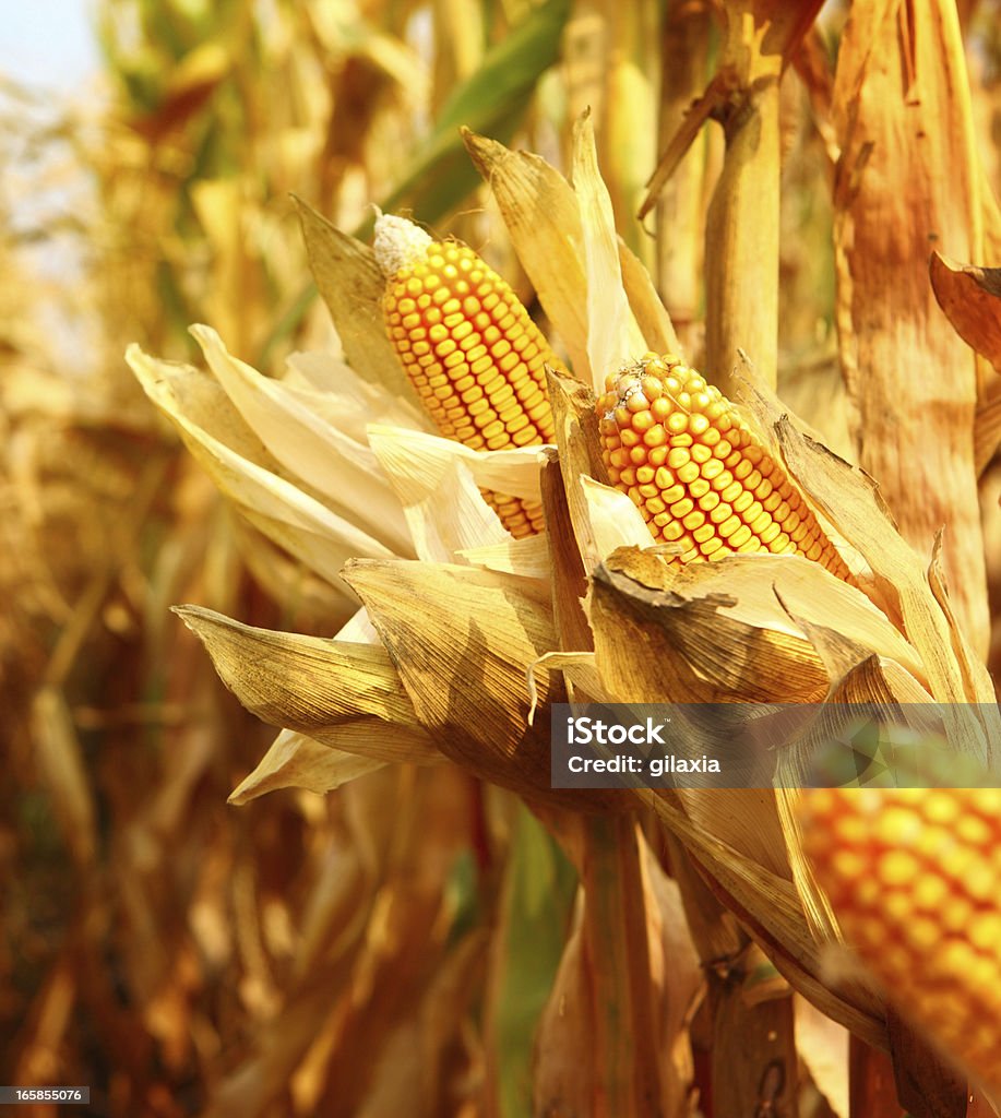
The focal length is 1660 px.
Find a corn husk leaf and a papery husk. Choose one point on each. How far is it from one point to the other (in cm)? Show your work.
Corn husk leaf: pixel (603, 265), depth ~ 61.2 cm
Papery husk: pixel (472, 665), depth ~ 56.3 cm
Gap across the image ~ 15.2 cm
Depth gap = 61.2 - 56.3 = 4.9 cm
Distance = sqrt(gap across the image**2 + depth gap**2) = sqrt(15.2**2 + 4.9**2) = 16.0 cm
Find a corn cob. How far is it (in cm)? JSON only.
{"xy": [466, 352], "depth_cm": 61.6}
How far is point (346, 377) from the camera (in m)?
0.702
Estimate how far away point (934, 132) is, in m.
0.674
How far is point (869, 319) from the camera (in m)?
0.675
